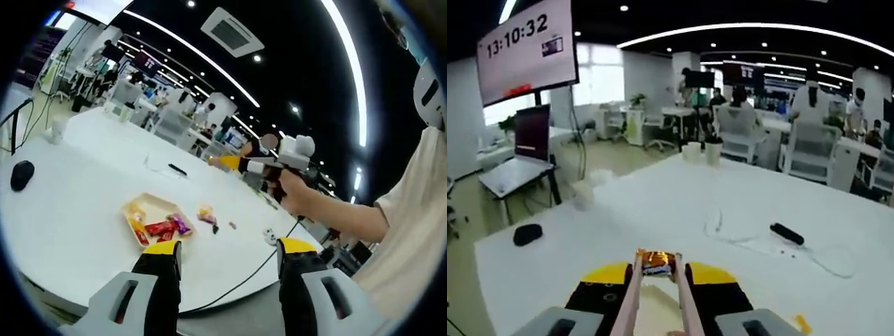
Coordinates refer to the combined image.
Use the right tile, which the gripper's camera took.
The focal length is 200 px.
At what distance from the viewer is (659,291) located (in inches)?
12.16

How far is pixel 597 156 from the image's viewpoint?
3566 millimetres

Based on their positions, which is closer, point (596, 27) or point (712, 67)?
point (596, 27)

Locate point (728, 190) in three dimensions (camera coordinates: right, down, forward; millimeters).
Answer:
(227, 85, 749)

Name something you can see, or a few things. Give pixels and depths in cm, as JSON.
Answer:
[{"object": "orange snack packet", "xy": [656, 261], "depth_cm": 11.7}, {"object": "clock screen", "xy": [529, 47], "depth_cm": 46.2}, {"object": "cream container", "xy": [656, 303], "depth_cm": 30.5}]

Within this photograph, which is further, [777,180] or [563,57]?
[777,180]

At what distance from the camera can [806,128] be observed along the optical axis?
1.394 metres

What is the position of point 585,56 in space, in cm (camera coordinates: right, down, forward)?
(-207.8, -279.2, 405.0)

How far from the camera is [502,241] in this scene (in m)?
0.398

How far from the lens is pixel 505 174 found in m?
0.607

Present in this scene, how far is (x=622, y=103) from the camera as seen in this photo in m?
4.914

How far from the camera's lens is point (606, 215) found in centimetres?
58.3

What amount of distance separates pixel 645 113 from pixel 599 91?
1.795m

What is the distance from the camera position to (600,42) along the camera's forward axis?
4.202 meters

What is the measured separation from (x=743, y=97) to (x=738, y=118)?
1.205 feet

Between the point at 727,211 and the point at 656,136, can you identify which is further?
the point at 656,136

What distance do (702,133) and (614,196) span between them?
373.1 cm

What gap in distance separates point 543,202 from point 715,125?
2.206 m
